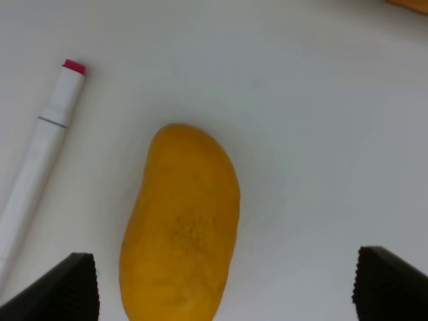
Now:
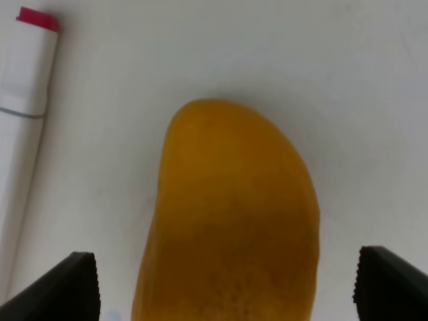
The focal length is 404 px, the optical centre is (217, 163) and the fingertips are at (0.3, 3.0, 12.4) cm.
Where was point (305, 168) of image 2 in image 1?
[233, 166]
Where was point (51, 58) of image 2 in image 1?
[79, 91]
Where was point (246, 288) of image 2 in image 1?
[198, 225]
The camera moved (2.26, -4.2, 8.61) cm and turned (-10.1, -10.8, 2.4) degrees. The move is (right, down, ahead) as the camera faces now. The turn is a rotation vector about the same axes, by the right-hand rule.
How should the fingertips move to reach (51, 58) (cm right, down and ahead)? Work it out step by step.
Match in image 1: (79, 91)
Lens distortion: small
Corrected for the turn = (79, 91) rotated by (10.1, 10.8, -2.4) degrees = (151, 24)
Disparity in x = 151 − 51 = 100 px
Pixels from centre = 151 − 217 = -66 px
Depth = (focal length × move right − pixels from centre × move ahead) ÷ disparity = (404 × 2.26 − (-66) × 8.61) ÷ 100 = (913.04 − (-568.26)) ÷ 100 = 1481.3 ÷ 100 = 14.8 cm
Right of the camera = (x − centre x) × depth ÷ focal length = (51 − 217) × 14.8 ÷ 404 = -6.1 cm
Down from the camera = (y − centre y) × depth ÷ focal length = (58 − 163) × 14.8 ÷ 404 = -3.8 cm
From the fingertips = (right, down, depth) − fingertips = (-6.1, -3.8, 14.8) − (0.3, 3.0, 12.4) = (-6.4, -6.8, 2.4) cm
Would closing now pinch that exact spot? no
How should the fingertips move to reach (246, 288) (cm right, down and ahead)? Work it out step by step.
Match in image 1: (198, 225)
Lens distortion: small
Corrected for the turn = (198, 225) rotated by (10.1, 10.8, -2.4) degrees = (276, 152)
Disparity in y = 152 − 288 = -136 px
Pixels from centre = 152 − 163 = -11 px
Depth = (focal length × move down − pixels from centre × move ahead) ÷ disparity = (404 × (-4.2) − (-11) × 8.61) ÷ (-136) = (-1696.8 − (-94.71)) ÷ (-136) = -1602.09 ÷ (-136) = 11.8 cm
Right of the camera = (x − centre x) × depth ÷ focal length = (246 − 217) × 11.8 ÷ 404 = 0.8 cm
Down from the camera = (y − centre y) × depth ÷ focal length = (288 − 163) × 11.8 ÷ 404 = 3.7 cm
From the fingertips = (right, down, depth) − fingertips = (0.8, 3.7, 11.8) − (0.3, 3.0, 12.4) = (0.5, 0.7, -0.6) cm
Would closing now pinch that exact spot? yes
